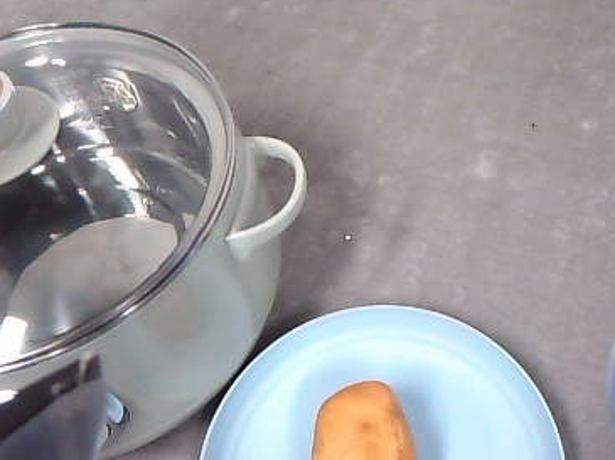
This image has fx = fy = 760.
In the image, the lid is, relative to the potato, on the left.
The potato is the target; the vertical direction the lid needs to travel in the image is down.
